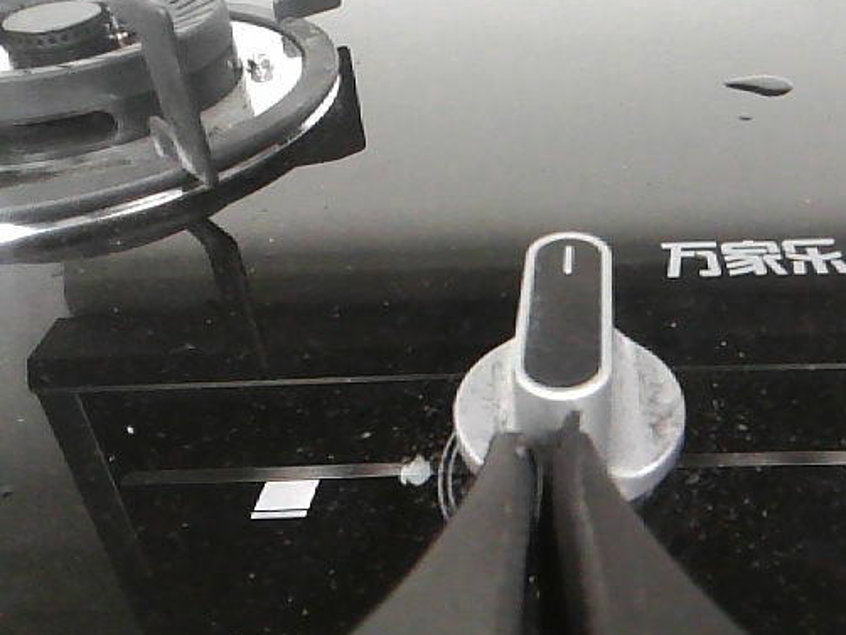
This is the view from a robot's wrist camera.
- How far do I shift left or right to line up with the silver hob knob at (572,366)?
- For the silver hob knob at (572,366): 0.6 cm right.
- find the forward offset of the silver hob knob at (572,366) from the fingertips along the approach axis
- Something like 1.9 cm.
